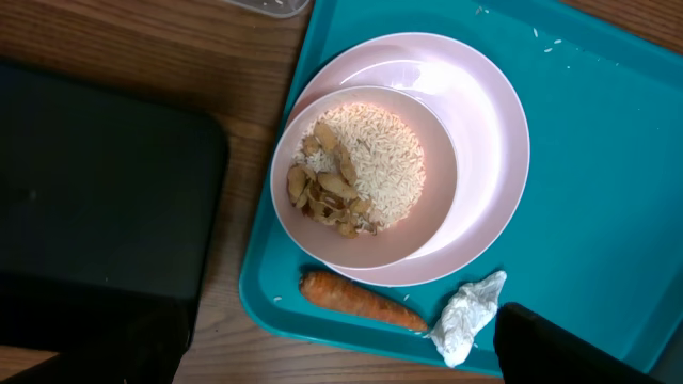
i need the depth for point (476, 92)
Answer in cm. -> 25.6 cm
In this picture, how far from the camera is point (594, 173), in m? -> 0.294 m
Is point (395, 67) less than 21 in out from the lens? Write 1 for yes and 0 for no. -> 1
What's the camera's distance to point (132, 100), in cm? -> 23.3 cm
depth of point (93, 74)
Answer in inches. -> 9.1 in
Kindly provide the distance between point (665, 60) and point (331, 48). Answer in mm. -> 257 mm
